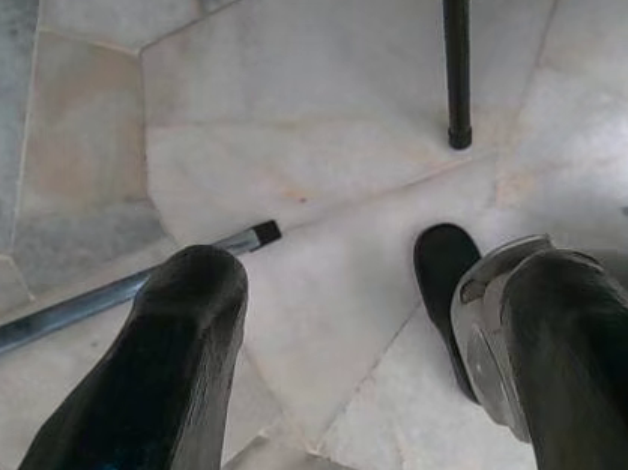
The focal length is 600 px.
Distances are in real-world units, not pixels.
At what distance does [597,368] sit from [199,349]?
0.045 m

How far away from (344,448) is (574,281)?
51.8 centimetres

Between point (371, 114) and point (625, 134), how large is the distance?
23.8cm

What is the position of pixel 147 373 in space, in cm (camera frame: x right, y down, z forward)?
(-1.7, 1.4, 6.2)

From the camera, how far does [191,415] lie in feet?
0.206

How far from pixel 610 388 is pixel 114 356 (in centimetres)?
5.4

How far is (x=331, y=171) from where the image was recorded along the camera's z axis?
58.1 cm

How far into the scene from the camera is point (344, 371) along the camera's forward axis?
0.571m

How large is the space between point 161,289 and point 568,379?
0.053m

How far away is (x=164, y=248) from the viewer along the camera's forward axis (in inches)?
22.83

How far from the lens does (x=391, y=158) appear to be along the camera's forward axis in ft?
1.896

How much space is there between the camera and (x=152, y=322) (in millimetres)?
70

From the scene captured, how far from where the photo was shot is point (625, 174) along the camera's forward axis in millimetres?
561

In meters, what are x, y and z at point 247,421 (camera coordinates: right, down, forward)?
(-0.064, 0.178, 0.570)

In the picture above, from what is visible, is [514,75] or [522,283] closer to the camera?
[522,283]

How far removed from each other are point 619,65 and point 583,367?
1.897 ft

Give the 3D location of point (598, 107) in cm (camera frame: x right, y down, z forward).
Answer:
(26.7, -11.9, 56.3)

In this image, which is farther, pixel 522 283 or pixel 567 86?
pixel 567 86

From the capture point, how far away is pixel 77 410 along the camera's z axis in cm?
6.0

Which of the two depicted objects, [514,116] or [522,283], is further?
[514,116]

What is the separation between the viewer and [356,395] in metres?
0.569
